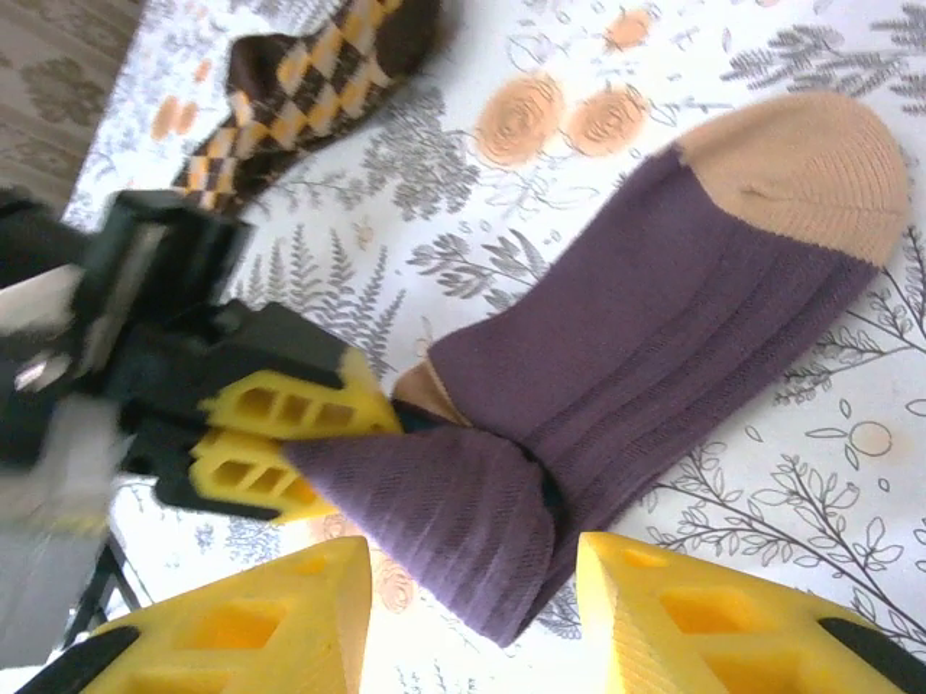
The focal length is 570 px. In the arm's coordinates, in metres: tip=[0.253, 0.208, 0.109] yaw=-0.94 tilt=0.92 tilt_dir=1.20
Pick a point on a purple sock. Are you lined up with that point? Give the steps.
Purple sock: pixel (680, 318)
Spot straight below the gripper: (659, 538)
Gap right in the picture ≈ 0.018 m
Gap up in the picture ≈ 0.062 m
Picture right, in the arm's axes = (cos(yaw), sin(yaw)) = (cos(-0.94), sin(-0.94)) = (0.590, -0.808)
Picture up, in the arm's axes = (-sin(yaw), cos(yaw)) = (0.808, 0.590)
Move = gap right × picture right + gap up × picture up = 0.018 × (0.590, -0.808) + 0.062 × (0.808, 0.590) = (0.061, 0.022) m
New position = tip + move = (0.253, 0.208) + (0.061, 0.022) = (0.314, 0.230) m
Length of the move = √(0.061² + 0.022²) = 0.065 m
Lined up (within 0.02 m)? 0.065 ≥ 0.02, so no
